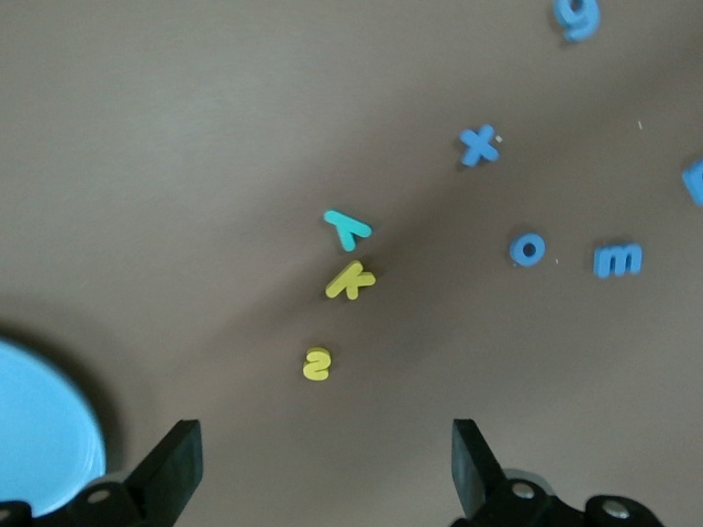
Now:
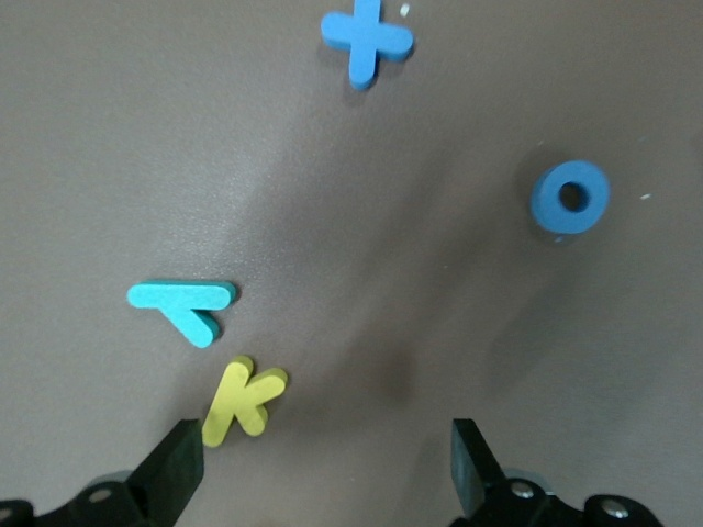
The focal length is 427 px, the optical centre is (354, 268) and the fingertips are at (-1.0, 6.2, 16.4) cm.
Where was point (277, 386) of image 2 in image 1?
[370, 280]
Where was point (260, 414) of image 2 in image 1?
[357, 291]
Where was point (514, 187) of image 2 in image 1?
[507, 235]
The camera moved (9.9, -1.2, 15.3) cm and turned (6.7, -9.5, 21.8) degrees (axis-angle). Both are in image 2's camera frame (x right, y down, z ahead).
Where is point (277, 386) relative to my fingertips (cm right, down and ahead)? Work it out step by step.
Same point in image 1: (370, 280)
Lens distortion: small
Corrected for the turn = (370, 280) rotated by (-6.7, 9.5, -21.8) degrees = (454, 309)
Disparity in x = 454 - 277 = 177 px
Pixels from centre = 454 - 354 = 100 px
Depth = (focal length · move right - pixels from centre · move ahead) / disparity = (427 · 9.9 - 100 · 15.3) / 177 = (4227.3 - 1530) / 177 = 2697.3 / 177 = 15.2 cm
Right of the camera = (x - centre x) · depth / focal length = (277 - 354) · 15.2 / 427 = -2.7 cm
Down from the camera = (y - centre y) · depth / focal length = (386 - 268) · 15.2 / 427 = 4.2 cm
Offset = (right, down, depth) - fingertips = (-2.7, 4.2, 15.2) - (-1.0, 6.2, 16.4) = (-1.7, -2.0, -1.2) cm
Between the fingers? no
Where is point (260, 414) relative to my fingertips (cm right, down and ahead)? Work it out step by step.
Same point in image 1: (357, 291)
Lens distortion: small
Corrected for the turn = (357, 291) rotated by (-6.7, 9.5, -21.8) degrees = (446, 325)
Disparity in x = 446 - 260 = 186 px
Pixels from centre = 446 - 354 = 92 px
Depth = (focal length · move right - pixels from centre · move ahead) / disparity = (427 · 9.9 - 92 · 15.3) / 186 = (4227.3 - 1407.6) / 186 = 2819.7 / 186 = 15.2 cm
Right of the camera = (x - centre x) · depth / focal length = (260 - 354) · 15.2 / 427 = -3.3 cm
Down from the camera = (y - centre y) · depth / focal length = (414 - 268) · 15.2 / 427 = 5.2 cm
Offset = (right, down, depth) - fingertips = (-3.3, 5.2, 15.2) - (-1.0, 6.2, 16.4) = (-2.3, -1.0, -1.2) cm
Between the fingers? maybe
